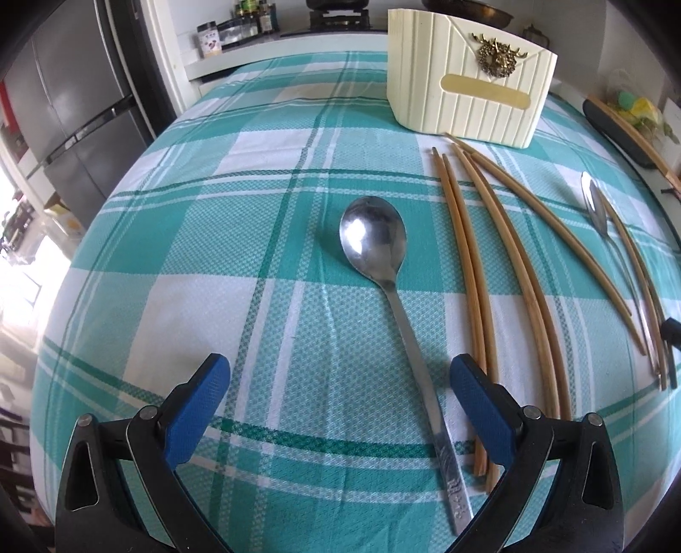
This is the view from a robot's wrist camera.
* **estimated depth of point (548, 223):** 6.0 inches.
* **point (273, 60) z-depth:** 17.6 inches.
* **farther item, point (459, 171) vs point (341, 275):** Point (459, 171).
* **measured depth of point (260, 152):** 8.3 inches.
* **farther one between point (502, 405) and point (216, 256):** Point (216, 256).
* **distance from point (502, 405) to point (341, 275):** 3.9 inches.
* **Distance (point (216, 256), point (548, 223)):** 9.5 inches.
